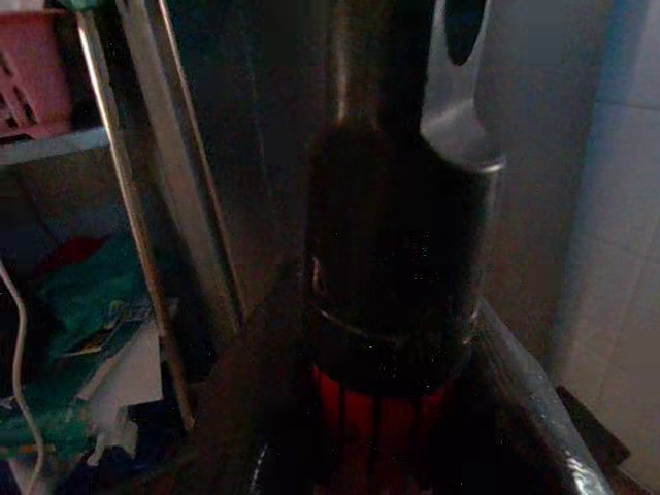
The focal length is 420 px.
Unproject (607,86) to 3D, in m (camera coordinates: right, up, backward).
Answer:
(0.419, 0.245, -0.634)

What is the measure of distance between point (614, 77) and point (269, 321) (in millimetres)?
752

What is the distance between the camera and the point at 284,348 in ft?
0.205

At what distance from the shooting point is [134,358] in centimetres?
62.0

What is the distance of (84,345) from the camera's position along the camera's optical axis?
2.078 ft

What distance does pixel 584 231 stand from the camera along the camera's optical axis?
0.739 meters

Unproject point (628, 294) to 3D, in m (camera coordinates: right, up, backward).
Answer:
(0.502, -0.080, -0.707)

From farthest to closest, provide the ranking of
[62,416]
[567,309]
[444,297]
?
[567,309] → [62,416] → [444,297]

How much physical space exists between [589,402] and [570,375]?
59mm

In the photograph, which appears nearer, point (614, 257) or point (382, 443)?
point (382, 443)

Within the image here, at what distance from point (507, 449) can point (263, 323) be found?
0.128ft

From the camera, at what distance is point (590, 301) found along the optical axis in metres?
0.773

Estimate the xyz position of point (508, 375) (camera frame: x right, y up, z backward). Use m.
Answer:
(0.025, -0.018, -0.060)

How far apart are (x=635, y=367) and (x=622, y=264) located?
0.195 m

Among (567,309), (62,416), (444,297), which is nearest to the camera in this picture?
(444,297)

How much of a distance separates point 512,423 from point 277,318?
3.7cm

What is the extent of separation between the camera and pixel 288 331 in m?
0.065

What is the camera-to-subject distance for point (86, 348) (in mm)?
631

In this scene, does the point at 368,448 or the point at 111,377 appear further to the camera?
the point at 111,377

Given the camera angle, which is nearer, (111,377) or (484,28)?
(484,28)

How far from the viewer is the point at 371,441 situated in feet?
0.202

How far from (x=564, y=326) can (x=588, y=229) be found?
0.719 ft

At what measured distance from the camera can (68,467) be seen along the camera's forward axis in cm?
63.0
